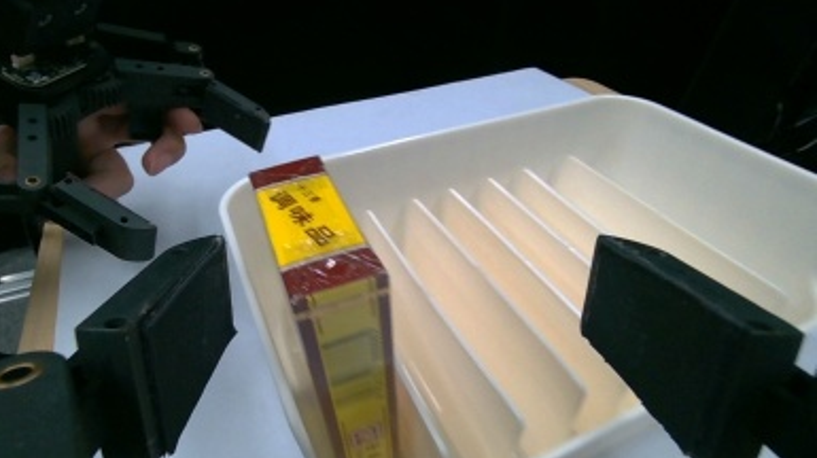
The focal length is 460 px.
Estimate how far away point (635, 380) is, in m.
0.09
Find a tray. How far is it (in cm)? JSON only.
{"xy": [658, 170], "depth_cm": 24.7}
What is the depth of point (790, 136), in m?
1.35
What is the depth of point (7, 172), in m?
0.21
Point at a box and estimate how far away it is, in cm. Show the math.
Position in the image: (327, 297)
Edges: (302, 338), (389, 312)
Apparent span = sqrt((389 - 302)**2 + (338 - 312)**2) = 91 px
Real span ~ 2.2 cm
Depth = focal length * real span / apparent span = 460 * 2.2 / 91 = 11.1 cm
